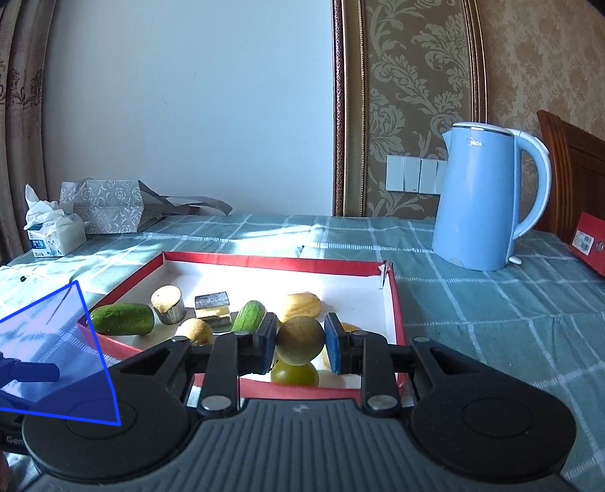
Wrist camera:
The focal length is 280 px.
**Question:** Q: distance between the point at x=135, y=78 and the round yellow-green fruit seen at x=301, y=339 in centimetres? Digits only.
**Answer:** 101.6

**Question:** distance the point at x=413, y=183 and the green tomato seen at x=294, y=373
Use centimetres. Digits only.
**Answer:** 61.2

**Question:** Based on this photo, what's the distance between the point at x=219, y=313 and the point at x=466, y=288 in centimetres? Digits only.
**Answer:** 32.3

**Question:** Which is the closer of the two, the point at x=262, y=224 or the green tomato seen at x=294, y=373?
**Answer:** green tomato seen at x=294, y=373

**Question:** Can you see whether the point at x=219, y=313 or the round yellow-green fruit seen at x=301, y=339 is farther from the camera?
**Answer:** point at x=219, y=313

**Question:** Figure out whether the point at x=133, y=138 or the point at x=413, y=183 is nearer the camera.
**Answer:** point at x=413, y=183

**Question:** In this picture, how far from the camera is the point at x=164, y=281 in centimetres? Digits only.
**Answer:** 36.7

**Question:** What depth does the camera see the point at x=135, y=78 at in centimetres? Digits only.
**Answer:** 70.0

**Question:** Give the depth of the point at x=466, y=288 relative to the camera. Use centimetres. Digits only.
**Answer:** 34.6

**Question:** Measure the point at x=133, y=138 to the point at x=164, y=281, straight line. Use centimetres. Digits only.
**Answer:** 69.8

